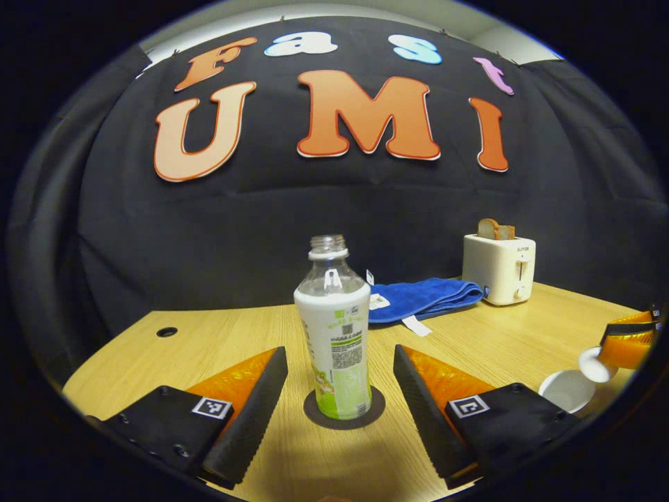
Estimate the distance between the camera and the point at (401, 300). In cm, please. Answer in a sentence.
The estimated depth of the point at (401, 300) from the camera is 42.5 centimetres.
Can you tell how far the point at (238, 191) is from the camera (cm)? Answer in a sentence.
The photo places the point at (238, 191) at a depth of 42.1 centimetres.
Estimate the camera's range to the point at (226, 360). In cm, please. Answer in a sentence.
The point at (226, 360) lies at roughly 28.1 centimetres from the camera.
